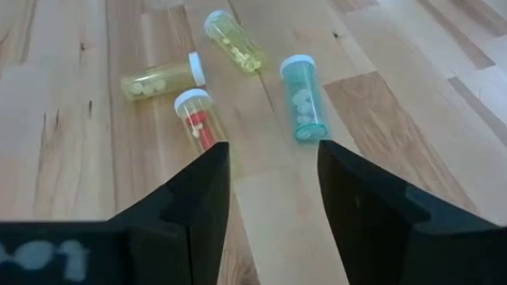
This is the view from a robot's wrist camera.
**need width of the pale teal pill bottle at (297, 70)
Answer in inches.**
around 0.9 inches

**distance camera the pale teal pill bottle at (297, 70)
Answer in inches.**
around 10.0 inches

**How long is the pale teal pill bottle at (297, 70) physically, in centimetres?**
around 6.4 centimetres

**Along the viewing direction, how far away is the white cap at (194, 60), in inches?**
around 10.4 inches

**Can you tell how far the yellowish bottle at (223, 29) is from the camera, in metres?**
around 0.301 metres

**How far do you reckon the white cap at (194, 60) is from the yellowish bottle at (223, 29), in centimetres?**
around 5.2 centimetres

